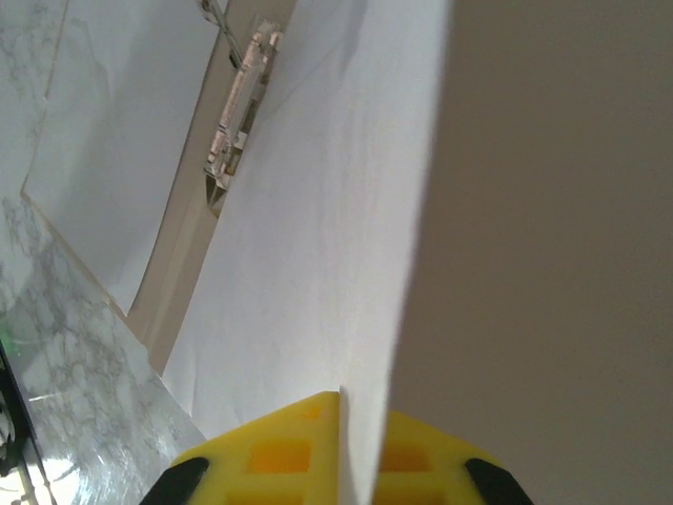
closer to camera: point (108, 259) or point (205, 207)?
Answer:
point (205, 207)
Can you tell if point (536, 352) is more than 10 cm away from the camera? Reply YES or NO.
Answer:
YES
how far away is point (656, 192) from the camera in this shot
Measure in centimeters. Just the number.
Answer:
11.4
Please tell me the depth of point (539, 89) as seen from the camera. Measure in centimeters. Just the number.
Answer:
13.0
